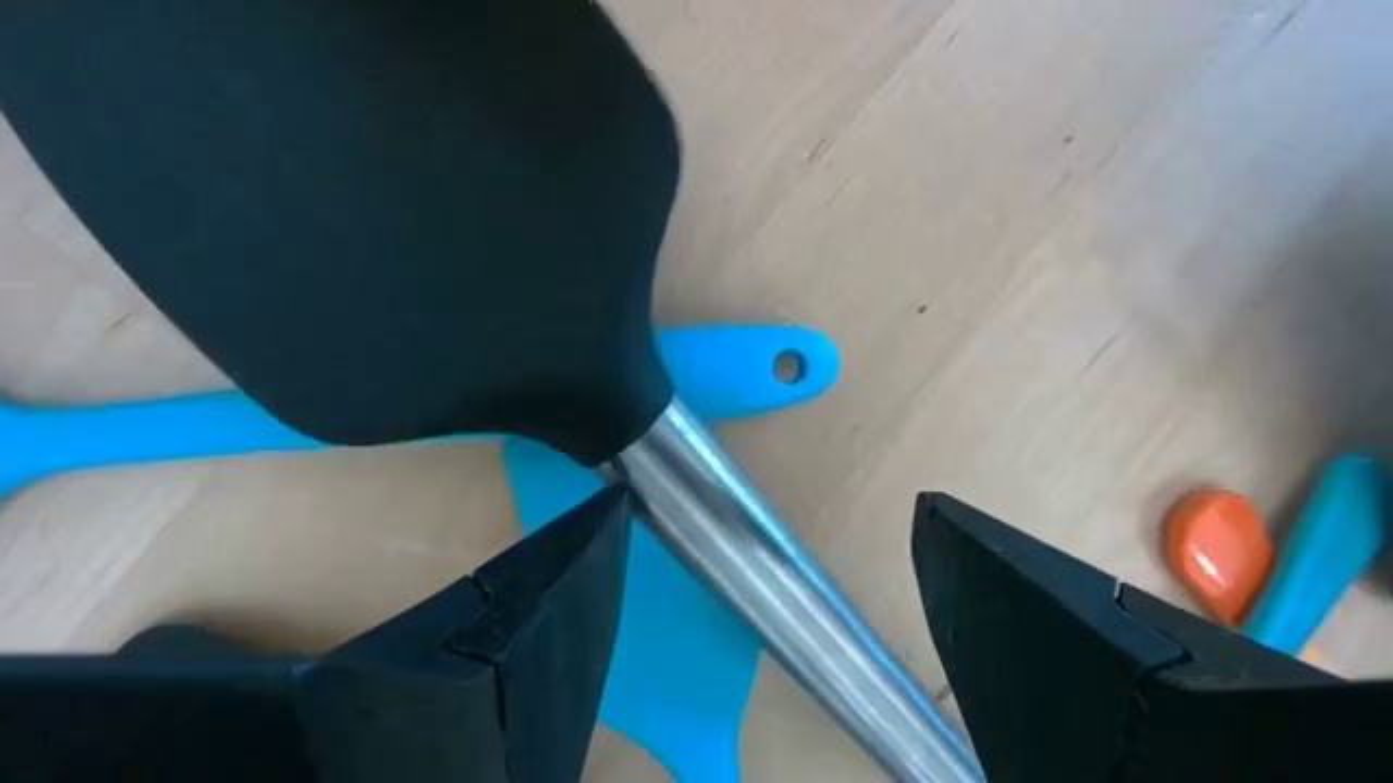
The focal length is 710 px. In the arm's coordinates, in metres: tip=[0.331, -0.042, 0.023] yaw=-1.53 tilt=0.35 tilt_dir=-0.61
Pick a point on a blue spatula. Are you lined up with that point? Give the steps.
Blue spatula: pixel (719, 357)
Where the gripper would land: (744, 502)
Gap right in the image ≈ -0.001 m
Gap up in the image ≈ 0.025 m
Image right, in the arm's axes = (cos(yaw), sin(yaw)) = (cos(-1.53), sin(-1.53)) = (0.041, -0.999)
Image up, in the arm's axes = (-sin(yaw), cos(yaw)) = (0.999, 0.041)
Move = gap right × image right + gap up × image up = -0.001 × (0.041, -0.999) + 0.025 × (0.999, 0.041) = (0.025, 0.002) m
Goal = tip + move = (0.331, -0.042) + (0.025, 0.002) = (0.356, -0.040) m
Distance to move = √(0.025² + 0.002²) = 0.025 m
Lined up (within 0.02 m)? 0.025 ≥ 0.02, so no
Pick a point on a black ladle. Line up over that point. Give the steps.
Black ladle: pixel (349, 207)
Where the gripper would land: (744, 502)
Gap right in the image ≈ -0.061 m
Gap up in the image ≈ 0.049 m
Image right, in the arm's axes = (cos(yaw), sin(yaw)) = (cos(-1.53), sin(-1.53)) = (0.041, -0.999)
Image up, in the arm's axes = (-sin(yaw), cos(yaw)) = (0.999, 0.041)
Move = gap right × image right + gap up × image up = -0.061 × (0.041, -0.999) + 0.049 × (0.999, 0.041) = (0.046, 0.063) m
Goal = tip + move = (0.331, -0.042) + (0.046, 0.063) = (0.377, 0.021) m
Distance to move = √(0.046² + 0.063²) = 0.078 m
Lined up to begin with (within 0.02 m)? 0.078 ≥ 0.02, so no
